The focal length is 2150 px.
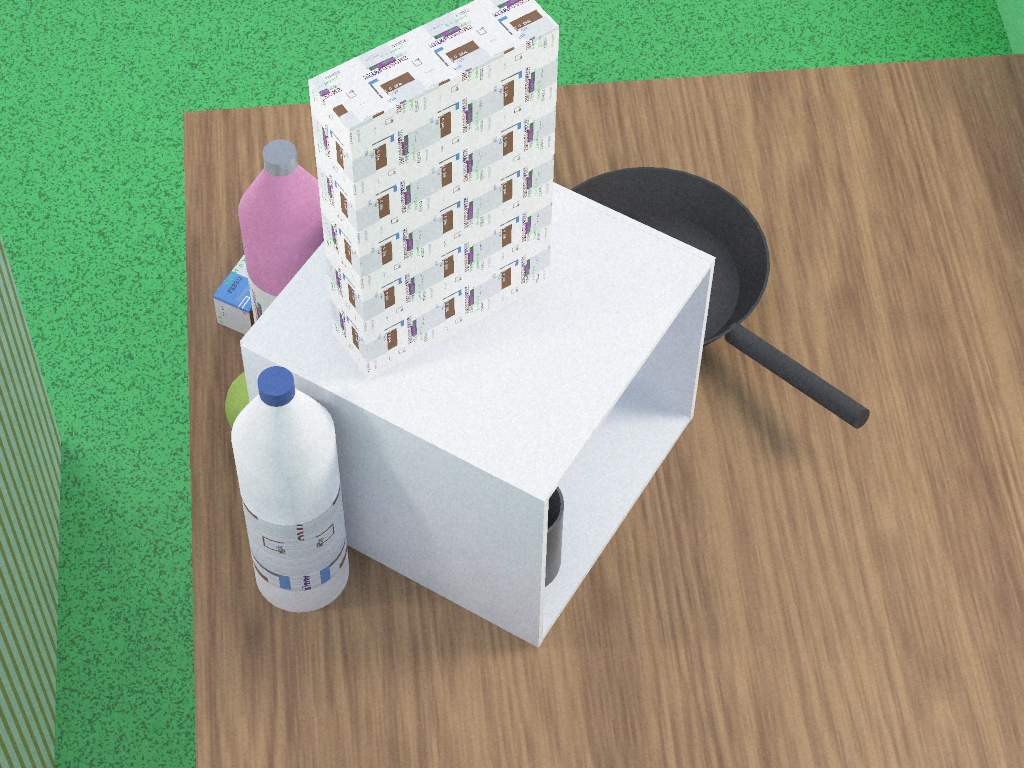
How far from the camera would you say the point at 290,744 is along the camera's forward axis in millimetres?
1915

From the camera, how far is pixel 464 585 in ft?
6.433

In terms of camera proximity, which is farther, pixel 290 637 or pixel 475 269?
pixel 290 637

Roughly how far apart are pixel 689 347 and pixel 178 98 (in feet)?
4.643

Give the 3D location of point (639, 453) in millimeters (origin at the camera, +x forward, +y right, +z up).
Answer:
(2088, 124, -68)

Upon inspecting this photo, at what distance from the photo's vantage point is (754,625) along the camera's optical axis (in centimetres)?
198.8

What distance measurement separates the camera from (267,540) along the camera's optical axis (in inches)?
74.59

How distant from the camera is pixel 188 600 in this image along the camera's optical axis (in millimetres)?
2719

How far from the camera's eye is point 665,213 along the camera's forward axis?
226.5 cm

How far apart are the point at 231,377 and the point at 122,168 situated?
1.072m

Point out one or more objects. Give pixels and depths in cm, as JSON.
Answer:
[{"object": "box", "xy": [437, 177], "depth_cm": 168.1}]

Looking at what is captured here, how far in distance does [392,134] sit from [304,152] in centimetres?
72.3

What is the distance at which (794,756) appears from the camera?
1.913m

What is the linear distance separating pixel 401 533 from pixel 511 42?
1.719 feet

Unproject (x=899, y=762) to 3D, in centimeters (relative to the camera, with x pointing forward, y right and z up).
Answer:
(191.0, 34.5, -33.7)

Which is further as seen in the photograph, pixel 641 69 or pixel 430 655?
pixel 641 69

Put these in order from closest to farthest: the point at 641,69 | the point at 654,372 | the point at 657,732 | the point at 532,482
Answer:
the point at 532,482
the point at 657,732
the point at 654,372
the point at 641,69

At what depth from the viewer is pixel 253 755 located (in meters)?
1.908
